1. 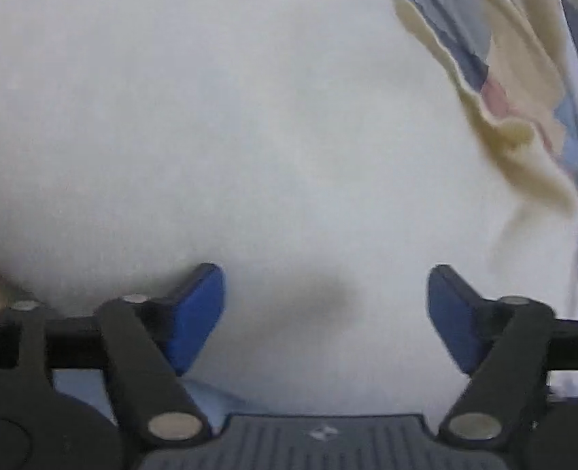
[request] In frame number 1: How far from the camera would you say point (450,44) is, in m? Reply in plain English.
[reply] The depth is 0.530 m.
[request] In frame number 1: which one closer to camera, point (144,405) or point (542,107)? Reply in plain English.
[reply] That would be point (144,405).
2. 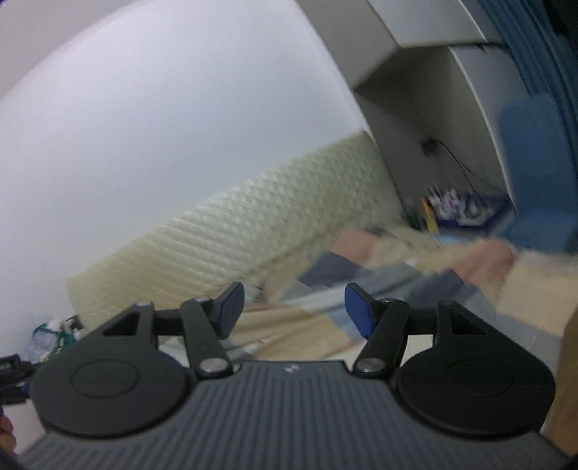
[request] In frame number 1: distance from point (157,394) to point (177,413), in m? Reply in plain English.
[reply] Around 0.006 m, point to point.
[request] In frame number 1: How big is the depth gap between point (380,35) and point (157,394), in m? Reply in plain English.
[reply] Around 0.235 m deeper.
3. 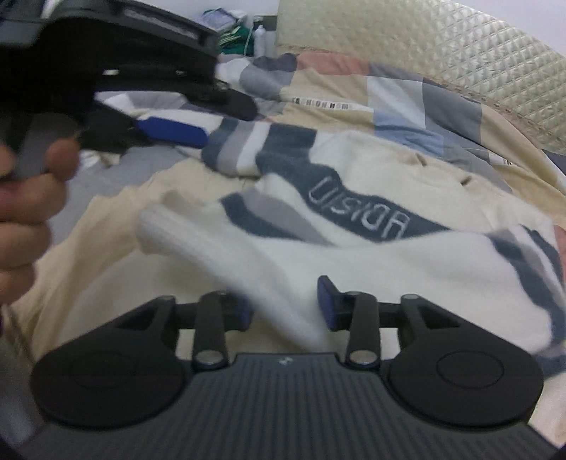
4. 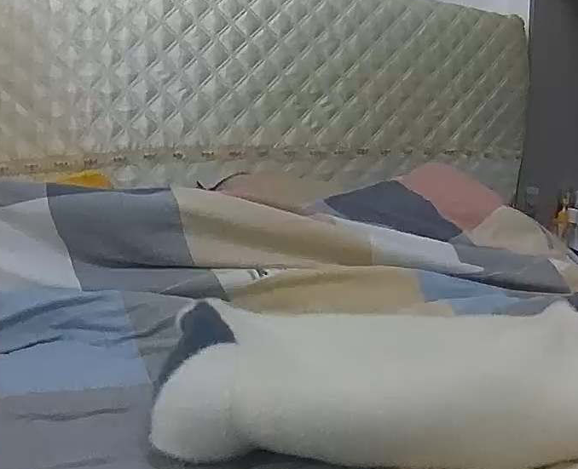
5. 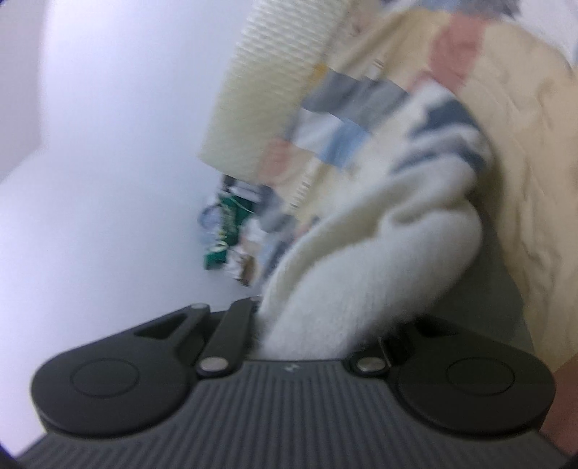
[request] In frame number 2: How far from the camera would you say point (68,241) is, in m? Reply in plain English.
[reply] Close to 1.124 m.
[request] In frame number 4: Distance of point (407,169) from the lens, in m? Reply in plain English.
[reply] Its depth is about 1.438 m.
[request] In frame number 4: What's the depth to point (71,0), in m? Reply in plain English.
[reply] It's roughly 1.116 m from the lens.
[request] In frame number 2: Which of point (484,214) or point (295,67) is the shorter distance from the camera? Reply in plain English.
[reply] Point (484,214).
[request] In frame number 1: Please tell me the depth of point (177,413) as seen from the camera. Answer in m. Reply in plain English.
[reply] About 0.068 m from the camera.
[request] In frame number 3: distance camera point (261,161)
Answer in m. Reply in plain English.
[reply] Close to 0.363 m.
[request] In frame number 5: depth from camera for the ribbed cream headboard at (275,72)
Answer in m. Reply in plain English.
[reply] Looks like 1.070 m.
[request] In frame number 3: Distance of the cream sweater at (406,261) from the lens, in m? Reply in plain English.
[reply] Depth: 0.219 m.
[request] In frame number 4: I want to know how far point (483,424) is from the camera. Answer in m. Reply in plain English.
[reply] It's roughly 0.510 m from the lens.
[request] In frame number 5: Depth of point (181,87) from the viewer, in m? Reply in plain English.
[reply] Point (181,87) sits about 1.217 m away.
